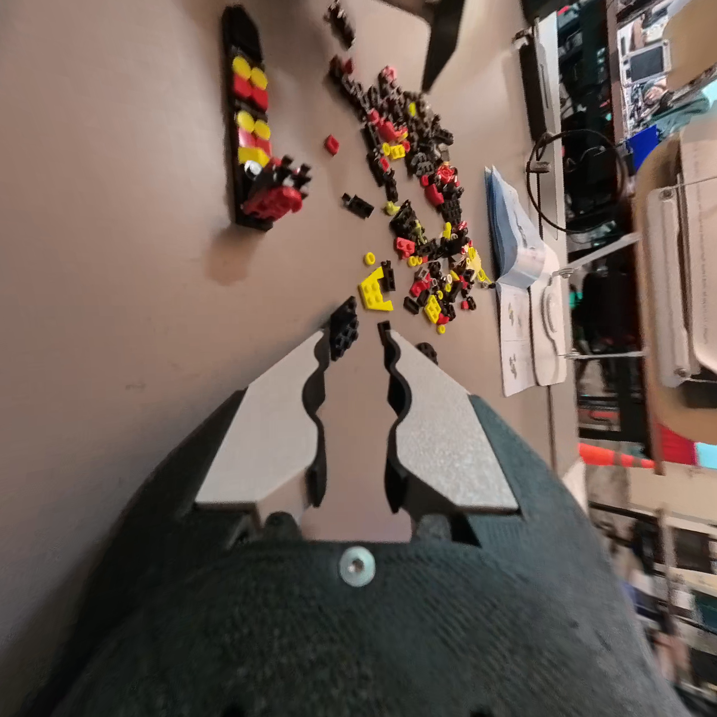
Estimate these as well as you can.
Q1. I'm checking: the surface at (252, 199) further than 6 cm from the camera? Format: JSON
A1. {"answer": true}

